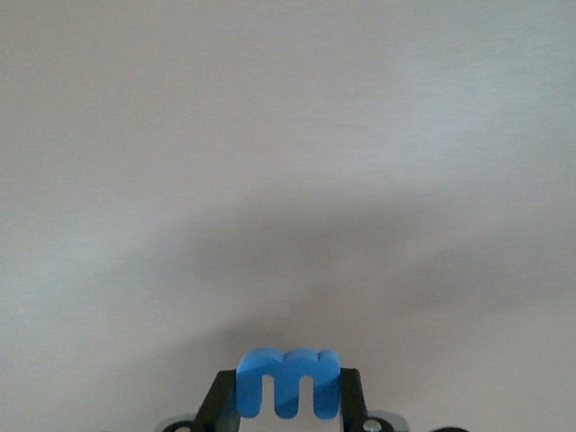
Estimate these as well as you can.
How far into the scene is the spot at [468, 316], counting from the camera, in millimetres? 217
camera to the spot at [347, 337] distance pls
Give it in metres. 0.230
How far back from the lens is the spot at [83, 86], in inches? 9.6
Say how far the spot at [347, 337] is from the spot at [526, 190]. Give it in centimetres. 12.1
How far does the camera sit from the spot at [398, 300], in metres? 0.223
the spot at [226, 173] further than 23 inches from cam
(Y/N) N.
